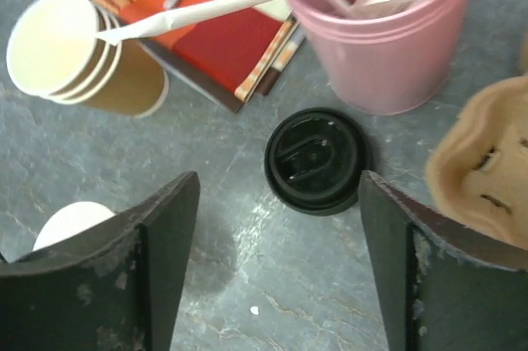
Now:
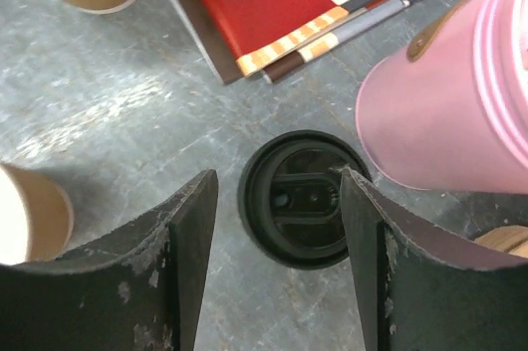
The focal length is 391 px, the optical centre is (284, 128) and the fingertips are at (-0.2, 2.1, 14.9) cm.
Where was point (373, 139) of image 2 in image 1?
[352, 97]
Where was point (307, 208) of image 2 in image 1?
[312, 165]
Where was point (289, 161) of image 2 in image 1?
[284, 139]
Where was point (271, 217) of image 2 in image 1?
[286, 183]
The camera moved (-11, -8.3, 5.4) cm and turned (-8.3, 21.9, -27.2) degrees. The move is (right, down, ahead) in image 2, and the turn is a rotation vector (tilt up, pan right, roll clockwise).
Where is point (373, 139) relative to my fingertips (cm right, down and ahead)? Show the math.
Same point in image 1: (352, 97)
Lens distortion: small
Without the rotation = (352, 97) rotated by (8.3, -21.9, 27.2) degrees = (227, 40)
Parallax in x = 227 - 373 = -146 px
Pixels from centre = 227 - 284 = -57 px
Depth = (focal length × move right - pixels from centre × move ahead) / parallax = (391 × (-11) - (-57) × 5.4) / (-146) = (-4301 - (-307.8)) / (-146) = -3993.2 / (-146) = 27.4 cm
Right of the camera = (x - centre x) × depth / focal length = (373 - 284) × 27.4 / 391 = 6.2 cm
Down from the camera = (y - centre y) × depth / focal length = (139 - 128) × 27.4 / 391 = 0.8 cm
Offset = (right, down, depth) - fingertips = (6.2, 0.8, 27.4) - (-0.2, 2.1, 14.9) = (6.4, -1.3, 12.5) cm
If I closed now, would that point be between the fingertips? no
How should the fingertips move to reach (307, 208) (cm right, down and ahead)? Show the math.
Same point in image 1: (312, 165)
Lens distortion: small
Without the rotation = (312, 165) rotated by (8.3, -21.9, 27.2) degrees = (157, 83)
Parallax in x = 157 - 307 = -150 px
Pixels from centre = 157 - 284 = -127 px
Depth = (focal length × move right - pixels from centre × move ahead) / parallax = (391 × (-11) - (-127) × 5.4) / (-150) = (-4301 - (-685.8)) / (-150) = -3615.2 / (-150) = 24.1 cm
Right of the camera = (x - centre x) × depth / focal length = (307 - 284) × 24.1 / 391 = 1.4 cm
Down from the camera = (y - centre y) × depth / focal length = (208 - 128) × 24.1 / 391 = 4.9 cm
Offset = (right, down, depth) - fingertips = (1.4, 4.9, 24.1) - (-0.2, 2.1, 14.9) = (1.6, 2.8, 9.2) cm
If I closed now, would that point be between the fingertips? no
